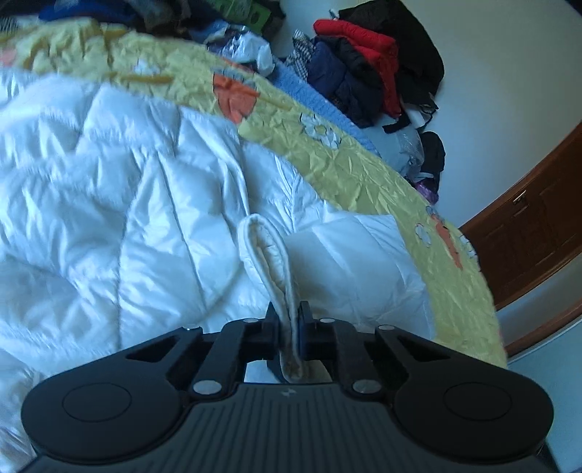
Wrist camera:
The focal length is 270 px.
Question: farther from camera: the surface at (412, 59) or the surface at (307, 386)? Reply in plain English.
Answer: From the camera's viewpoint, the farther of the surface at (412, 59) and the surface at (307, 386) is the surface at (412, 59).

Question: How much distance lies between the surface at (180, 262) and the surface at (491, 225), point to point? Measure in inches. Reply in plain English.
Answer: The surface at (180, 262) and the surface at (491, 225) sit about 91.7 inches from each other.

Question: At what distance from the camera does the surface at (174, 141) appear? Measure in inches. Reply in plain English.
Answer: By my estimate, the surface at (174, 141) is 7.7 inches from the camera.

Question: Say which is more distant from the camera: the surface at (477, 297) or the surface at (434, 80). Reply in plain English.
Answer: Comparing the surface at (477, 297) with the surface at (434, 80), the object at greater depth is the surface at (434, 80).

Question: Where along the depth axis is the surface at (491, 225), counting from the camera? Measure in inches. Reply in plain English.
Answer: The camera is separated from the surface at (491, 225) by 68.7 inches.

